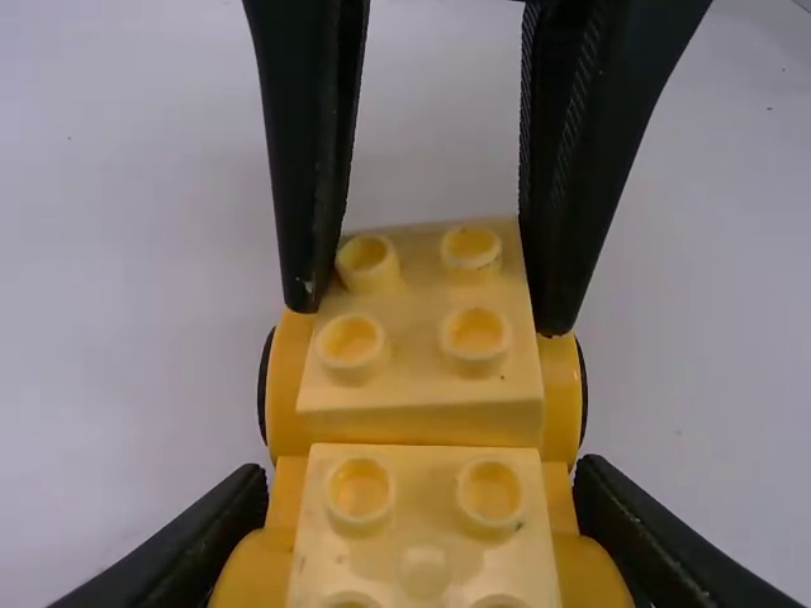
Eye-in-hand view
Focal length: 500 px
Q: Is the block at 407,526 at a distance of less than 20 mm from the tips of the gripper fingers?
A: no
